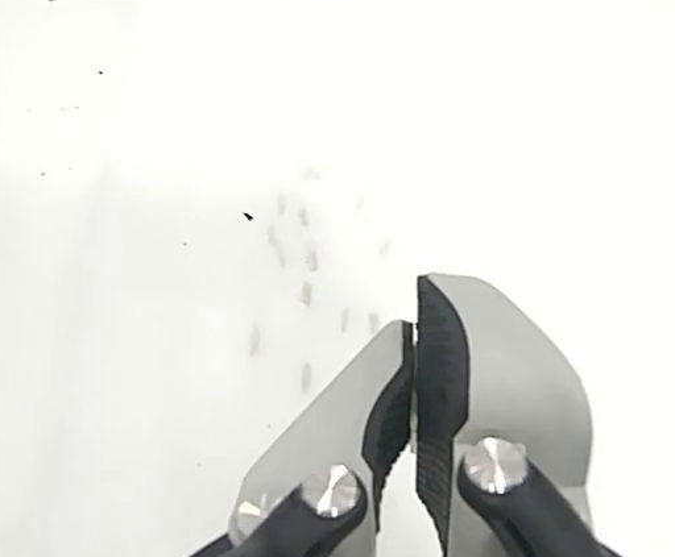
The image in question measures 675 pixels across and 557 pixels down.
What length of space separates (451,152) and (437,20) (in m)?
0.07

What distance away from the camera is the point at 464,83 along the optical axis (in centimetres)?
26.4

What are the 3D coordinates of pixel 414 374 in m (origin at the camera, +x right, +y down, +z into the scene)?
(0.014, 0.017, 0.110)

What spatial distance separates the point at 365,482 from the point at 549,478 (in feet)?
0.09

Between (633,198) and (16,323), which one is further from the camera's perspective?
(633,198)

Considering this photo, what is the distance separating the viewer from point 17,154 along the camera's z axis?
244mm

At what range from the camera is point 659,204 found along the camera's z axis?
23.9 centimetres

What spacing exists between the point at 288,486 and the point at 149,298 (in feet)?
0.46

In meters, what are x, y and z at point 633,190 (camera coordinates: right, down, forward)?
(0.117, -0.034, 0.242)

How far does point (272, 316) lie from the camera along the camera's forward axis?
211mm

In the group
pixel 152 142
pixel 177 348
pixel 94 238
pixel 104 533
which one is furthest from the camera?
pixel 152 142

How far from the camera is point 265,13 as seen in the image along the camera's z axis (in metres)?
0.28

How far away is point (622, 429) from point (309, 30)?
203 mm

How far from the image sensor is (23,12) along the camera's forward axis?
0.28 metres

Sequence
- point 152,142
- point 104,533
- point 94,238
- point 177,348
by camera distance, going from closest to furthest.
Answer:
point 104,533, point 177,348, point 94,238, point 152,142

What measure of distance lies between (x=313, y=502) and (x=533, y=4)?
276 mm

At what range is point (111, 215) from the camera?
0.757ft

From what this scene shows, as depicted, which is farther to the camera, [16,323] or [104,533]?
[16,323]

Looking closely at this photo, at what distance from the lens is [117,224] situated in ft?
0.75

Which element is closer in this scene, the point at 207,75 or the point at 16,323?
the point at 16,323

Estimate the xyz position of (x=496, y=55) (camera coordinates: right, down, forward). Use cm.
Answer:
(7.0, -9.5, 27.3)

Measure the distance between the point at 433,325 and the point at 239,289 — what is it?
0.12 m

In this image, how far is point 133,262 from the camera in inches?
8.71
